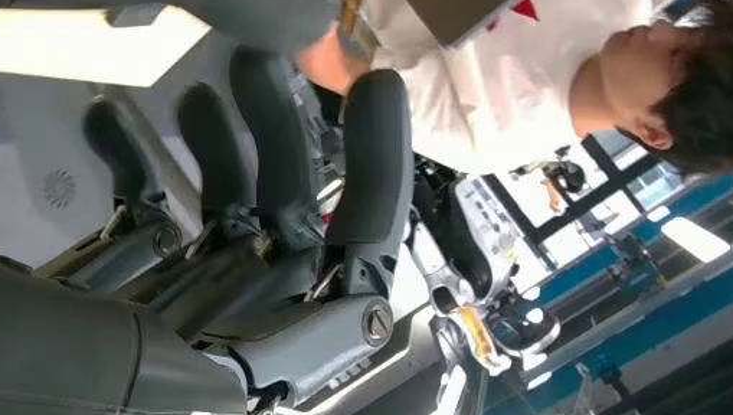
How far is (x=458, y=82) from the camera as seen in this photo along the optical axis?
929mm

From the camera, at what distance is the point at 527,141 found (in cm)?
96.6

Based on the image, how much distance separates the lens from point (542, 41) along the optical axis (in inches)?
36.35

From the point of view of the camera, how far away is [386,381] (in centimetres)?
737.4

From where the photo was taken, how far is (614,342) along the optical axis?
15.117 feet

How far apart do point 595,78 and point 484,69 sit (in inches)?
6.21

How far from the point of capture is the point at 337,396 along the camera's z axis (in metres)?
7.358

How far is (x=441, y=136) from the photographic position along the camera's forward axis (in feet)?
3.153

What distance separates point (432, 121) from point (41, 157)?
1085 mm

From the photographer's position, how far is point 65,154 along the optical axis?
4.930 ft

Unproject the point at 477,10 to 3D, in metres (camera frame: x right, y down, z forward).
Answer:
(0.055, -0.099, 0.312)

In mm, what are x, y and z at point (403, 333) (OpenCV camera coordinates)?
(432, 1489, 7458)

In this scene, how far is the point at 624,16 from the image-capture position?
92.3cm

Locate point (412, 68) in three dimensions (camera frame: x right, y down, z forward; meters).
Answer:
(0.069, -0.213, 0.948)
